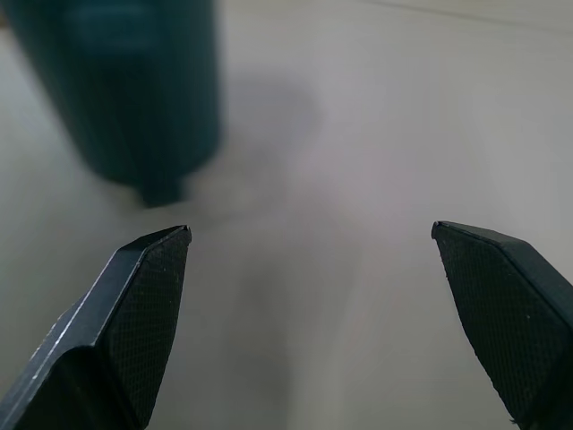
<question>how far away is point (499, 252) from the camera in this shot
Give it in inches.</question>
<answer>I'd estimate 2.8 inches.</answer>
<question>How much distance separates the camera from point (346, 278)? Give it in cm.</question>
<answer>Looks like 12.8 centimetres.</answer>
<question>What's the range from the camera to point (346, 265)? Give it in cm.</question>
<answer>Somewhere near 13.1 centimetres.</answer>
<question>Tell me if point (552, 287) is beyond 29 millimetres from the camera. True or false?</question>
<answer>True.</answer>
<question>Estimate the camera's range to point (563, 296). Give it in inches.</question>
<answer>About 2.4 inches from the camera.</answer>
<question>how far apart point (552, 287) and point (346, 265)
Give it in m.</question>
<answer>roughly 0.073 metres</answer>
